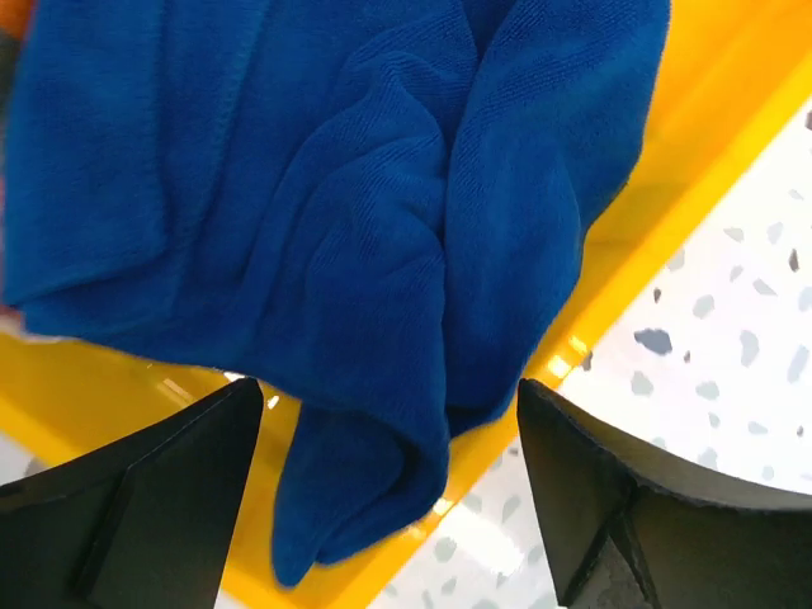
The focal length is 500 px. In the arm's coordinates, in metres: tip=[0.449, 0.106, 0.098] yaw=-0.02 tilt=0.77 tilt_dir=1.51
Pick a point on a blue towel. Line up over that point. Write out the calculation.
Blue towel: pixel (331, 199)
Going straight down, the gripper lands at: (386, 390)
Gap right in the picture ≈ -0.017 m
Gap up in the picture ≈ 0.059 m
Picture right, in the arm's axes = (cos(yaw), sin(yaw)) = (cos(-0.02), sin(-0.02)) = (1.000, -0.020)
Picture up, in the arm's axes = (-sin(yaw), cos(yaw)) = (0.020, 1.000)
Move = gap right * picture right + gap up * picture up = -0.017 * (1.000, -0.020) + 0.059 * (0.020, 1.000) = (-0.016, 0.059) m
Goal = tip + move = (0.449, 0.106) + (-0.016, 0.059) = (0.433, 0.165) m
Length of the move = sqrt((-0.016)^2 + 0.059^2) = 0.061 m
Lined up before the move (within 0.02 m)? 0.061 >= 0.02, so no
